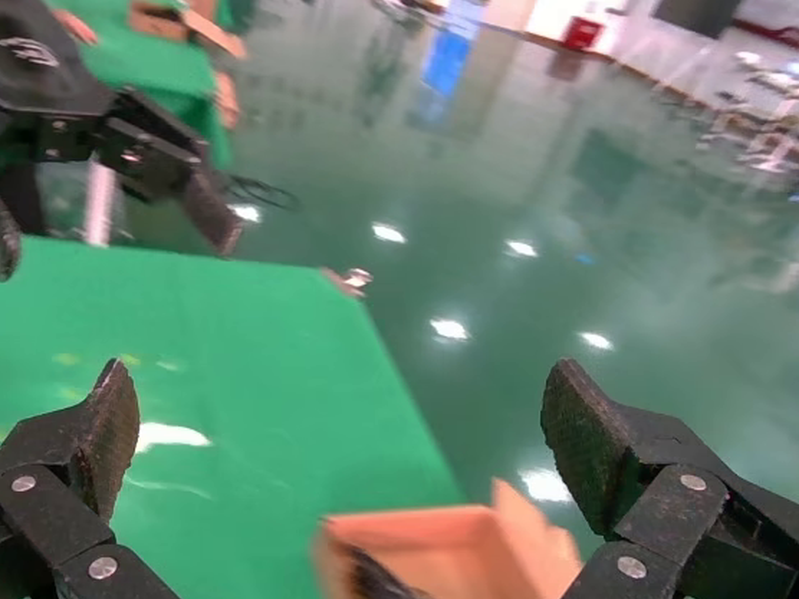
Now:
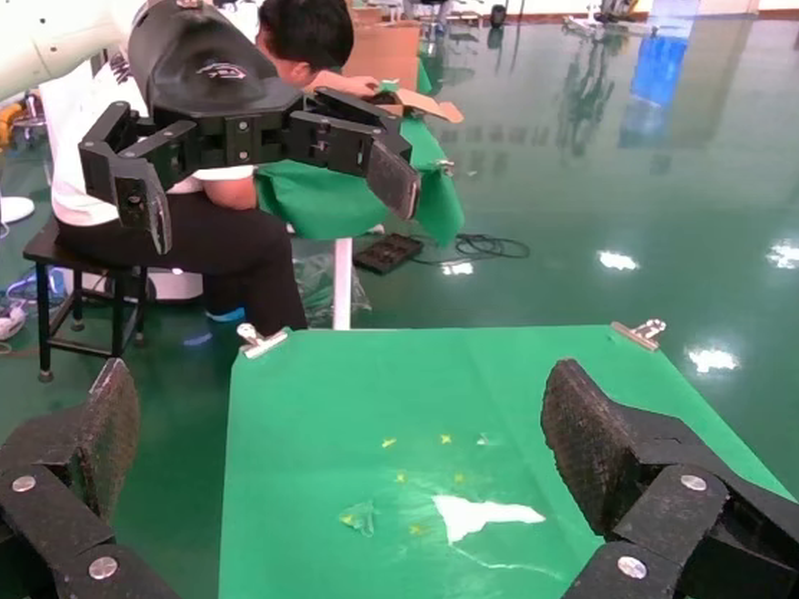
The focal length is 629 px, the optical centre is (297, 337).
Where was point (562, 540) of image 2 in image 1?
[220, 463]
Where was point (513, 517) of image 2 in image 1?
[179, 440]
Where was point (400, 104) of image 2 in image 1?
[184, 25]
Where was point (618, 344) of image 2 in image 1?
[322, 287]
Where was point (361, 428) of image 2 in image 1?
[38, 341]
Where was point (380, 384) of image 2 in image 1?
[73, 298]
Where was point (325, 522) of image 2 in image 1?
out of view
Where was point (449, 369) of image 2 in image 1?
[153, 292]
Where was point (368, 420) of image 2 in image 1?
[49, 333]
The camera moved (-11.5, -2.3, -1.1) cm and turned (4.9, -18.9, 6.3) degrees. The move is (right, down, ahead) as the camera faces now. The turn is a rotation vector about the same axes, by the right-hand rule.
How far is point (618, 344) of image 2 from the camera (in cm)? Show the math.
Match in image 1: (322, 287)
Lens distortion: small
Corrected for the turn = (322, 287) rotated by (-4.9, 18.9, -6.3) degrees = (537, 325)
Disparity in x = 537 − 618 = -81 px
Pixels from centre = 537 − 297 = 240 px
Depth = (focal length × move right − pixels from centre × move ahead) / disparity = (629 × (-11.5) − 240 × (-1.1)) / (-81) = (-7233.5 − (-264)) / (-81) = -6969.5 / (-81) = 86.0 cm
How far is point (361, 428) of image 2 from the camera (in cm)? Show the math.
Match in image 1: (38, 341)
Lens distortion: small
Corrected for the turn = (38, 341) rotated by (-4.9, 18.9, -6.3) degrees = (262, 409)
Disparity in x = 262 − 361 = -99 px
Pixels from centre = 262 − 297 = -35 px
Depth = (focal length × move right − pixels from centre × move ahead) / disparity = (629 × (-11.5) − (-35) × (-1.1)) / (-99) = (-7233.5 − 38.5) / (-99) = -7272 / (-99) = 73.5 cm
